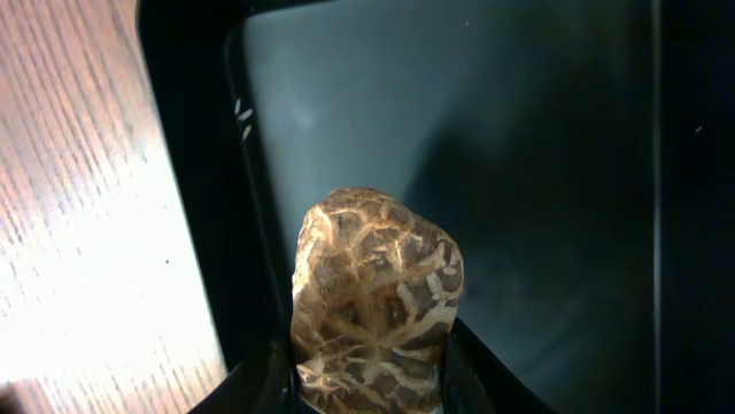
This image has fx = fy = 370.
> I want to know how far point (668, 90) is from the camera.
It's 5.8 in away.
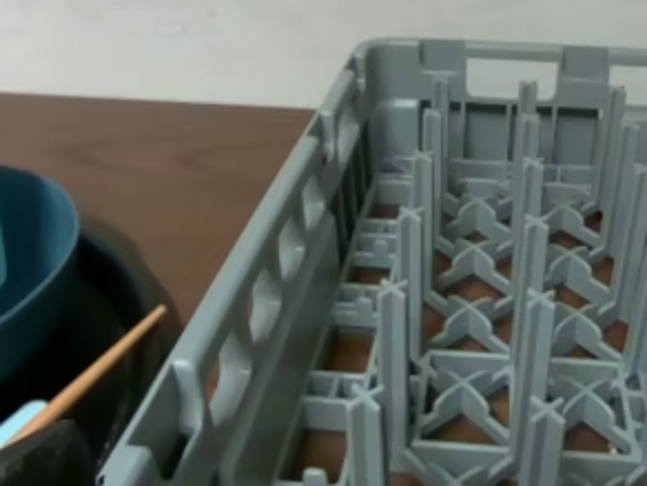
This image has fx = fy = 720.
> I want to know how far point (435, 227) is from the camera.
It's 16.1 in away.
